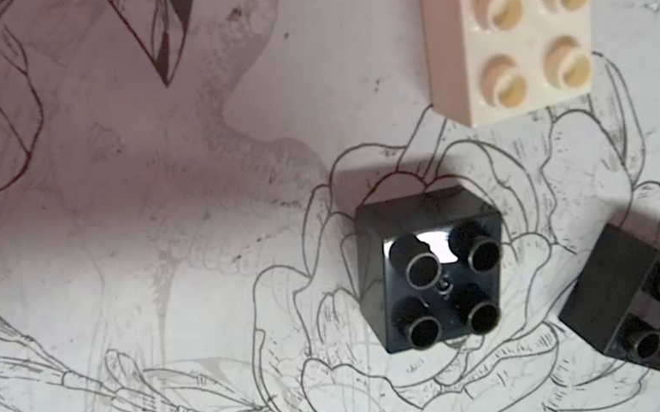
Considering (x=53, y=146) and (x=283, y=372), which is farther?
(x=283, y=372)

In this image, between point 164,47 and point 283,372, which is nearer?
point 164,47

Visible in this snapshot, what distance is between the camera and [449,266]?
14.6 cm

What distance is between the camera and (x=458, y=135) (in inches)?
6.20

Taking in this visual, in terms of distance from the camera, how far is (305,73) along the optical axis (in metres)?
0.139

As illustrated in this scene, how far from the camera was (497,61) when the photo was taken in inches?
5.18

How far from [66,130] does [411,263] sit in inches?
3.32

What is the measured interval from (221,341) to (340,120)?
0.211 feet

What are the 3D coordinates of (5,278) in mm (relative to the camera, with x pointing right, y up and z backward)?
(-78, -16, -133)

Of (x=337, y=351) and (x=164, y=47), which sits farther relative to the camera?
(x=337, y=351)

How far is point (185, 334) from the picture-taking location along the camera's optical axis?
15.2 centimetres

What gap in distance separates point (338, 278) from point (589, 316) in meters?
0.078

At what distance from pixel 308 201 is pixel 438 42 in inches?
1.92

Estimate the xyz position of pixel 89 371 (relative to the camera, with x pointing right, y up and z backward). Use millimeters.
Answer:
(-64, -40, -147)

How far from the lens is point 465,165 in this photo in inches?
6.34

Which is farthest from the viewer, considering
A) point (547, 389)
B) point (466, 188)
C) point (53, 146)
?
point (547, 389)

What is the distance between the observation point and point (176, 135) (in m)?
0.135

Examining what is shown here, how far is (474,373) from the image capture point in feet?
0.610

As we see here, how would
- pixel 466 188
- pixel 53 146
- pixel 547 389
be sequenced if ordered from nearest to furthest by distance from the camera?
pixel 53 146, pixel 466 188, pixel 547 389

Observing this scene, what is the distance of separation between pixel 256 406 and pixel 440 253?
68 mm

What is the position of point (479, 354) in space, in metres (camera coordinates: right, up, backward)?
(0.045, -0.043, -0.184)

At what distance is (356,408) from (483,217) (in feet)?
0.230

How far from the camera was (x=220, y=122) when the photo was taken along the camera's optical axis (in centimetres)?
13.7
